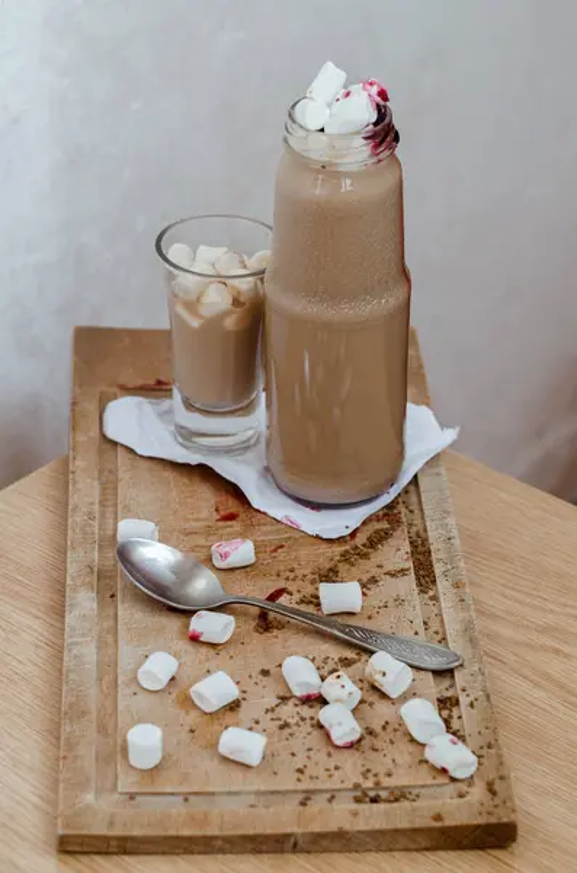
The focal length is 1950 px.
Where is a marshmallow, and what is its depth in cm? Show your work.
Pixel: (451, 755)
Opposite edges: (429, 742), (474, 770)
Apparent span = sqrt((474 - 429)**2 + (770 - 742)**2) = 53 px
Physical span ~ 2.0 cm
Depth = focal length * physical span / apparent span = 1950 * 2.0 / 53 = 73.6 cm
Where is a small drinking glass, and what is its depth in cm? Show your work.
Pixel: (217, 326)
Opposite edges: (214, 216), (217, 448)
Apparent span = sqrt((217 - 214)**2 + (448 - 216)**2) = 232 px
Physical span ~ 10.5 cm
Depth = focal length * physical span / apparent span = 1950 * 10.5 / 232 = 88.3 cm
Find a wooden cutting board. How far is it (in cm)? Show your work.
Pixel: (255, 655)
Opposite edges: (76, 336), (425, 847)
Apparent span = sqrt((425 - 76)**2 + (847 - 336)**2) = 619 px
Physical span ~ 24.2 cm
Depth = focal length * physical span / apparent span = 1950 * 24.2 / 619 = 76.2 cm
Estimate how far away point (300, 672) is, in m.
0.761
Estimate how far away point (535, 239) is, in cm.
117.6
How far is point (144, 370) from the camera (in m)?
0.960
